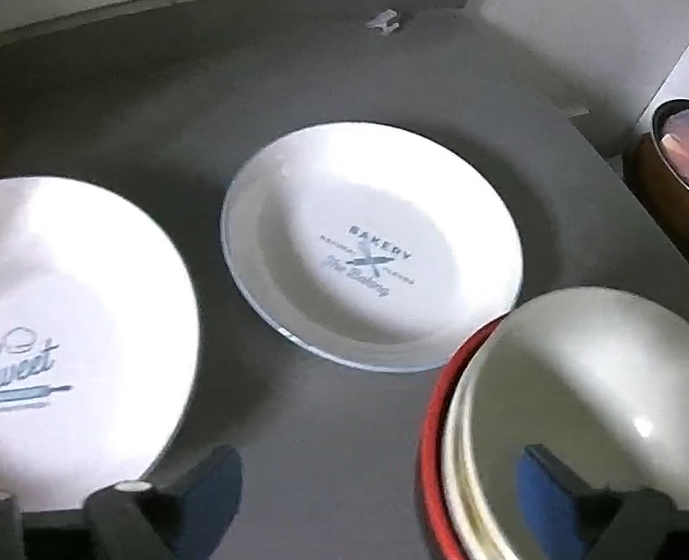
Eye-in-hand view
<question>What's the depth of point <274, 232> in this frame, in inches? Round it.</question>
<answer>14 inches</answer>
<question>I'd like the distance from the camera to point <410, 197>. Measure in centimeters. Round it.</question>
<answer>40 centimeters</answer>
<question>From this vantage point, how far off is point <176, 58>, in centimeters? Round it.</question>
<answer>45 centimeters</answer>
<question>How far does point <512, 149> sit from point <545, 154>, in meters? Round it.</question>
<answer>0.03 meters</answer>
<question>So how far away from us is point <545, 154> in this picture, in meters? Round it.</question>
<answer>0.47 meters</answer>
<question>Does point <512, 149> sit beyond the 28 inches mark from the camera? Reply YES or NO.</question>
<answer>NO</answer>
